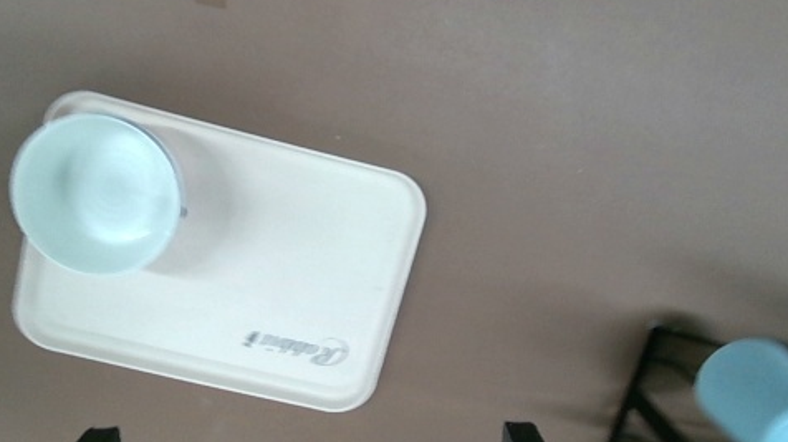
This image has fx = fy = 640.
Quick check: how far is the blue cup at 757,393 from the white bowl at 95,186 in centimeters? 51.1 cm
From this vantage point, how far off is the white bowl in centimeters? 50.2 cm
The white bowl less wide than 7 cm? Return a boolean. false
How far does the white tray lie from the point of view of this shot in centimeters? 54.4 cm
